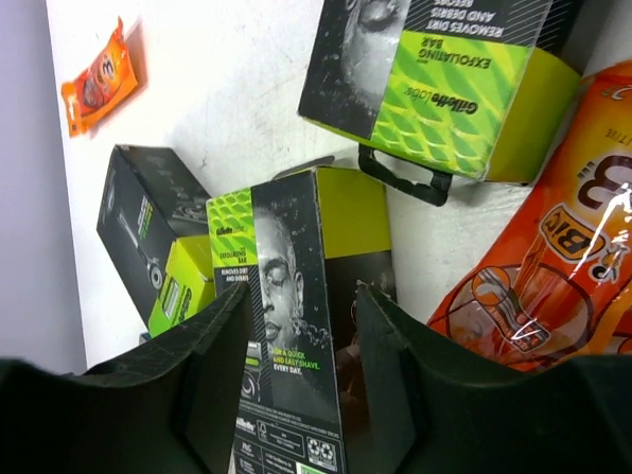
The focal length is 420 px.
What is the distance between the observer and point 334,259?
0.645ft

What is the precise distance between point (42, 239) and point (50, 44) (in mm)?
336

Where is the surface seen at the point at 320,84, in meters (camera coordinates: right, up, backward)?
(0.002, 0.069, -0.187)

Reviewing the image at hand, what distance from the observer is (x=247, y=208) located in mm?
228

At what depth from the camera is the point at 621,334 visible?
0.147 metres

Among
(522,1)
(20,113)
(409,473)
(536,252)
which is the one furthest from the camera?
(20,113)

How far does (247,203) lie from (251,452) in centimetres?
14.4

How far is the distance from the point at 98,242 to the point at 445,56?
53.8 cm

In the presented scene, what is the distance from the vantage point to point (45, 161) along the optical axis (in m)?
0.658

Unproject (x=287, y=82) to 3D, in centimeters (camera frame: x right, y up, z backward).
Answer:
(-1.9, 10.4, -28.0)

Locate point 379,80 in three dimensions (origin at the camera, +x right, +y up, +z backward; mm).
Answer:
(25, 62, -165)

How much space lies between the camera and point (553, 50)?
13.2 cm

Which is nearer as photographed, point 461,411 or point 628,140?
point 461,411

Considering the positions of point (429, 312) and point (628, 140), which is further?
point (429, 312)

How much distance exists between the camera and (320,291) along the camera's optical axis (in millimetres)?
194

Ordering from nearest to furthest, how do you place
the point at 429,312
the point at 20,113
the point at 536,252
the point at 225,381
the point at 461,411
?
the point at 461,411 → the point at 225,381 → the point at 536,252 → the point at 429,312 → the point at 20,113

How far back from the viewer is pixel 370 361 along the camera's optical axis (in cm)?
11.5

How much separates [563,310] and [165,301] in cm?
26.0

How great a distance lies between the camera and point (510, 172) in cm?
15.2

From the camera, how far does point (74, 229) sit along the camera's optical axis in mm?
622

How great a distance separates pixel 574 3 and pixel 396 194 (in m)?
0.116

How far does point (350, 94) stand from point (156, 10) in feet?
1.081

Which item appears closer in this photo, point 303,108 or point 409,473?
point 409,473
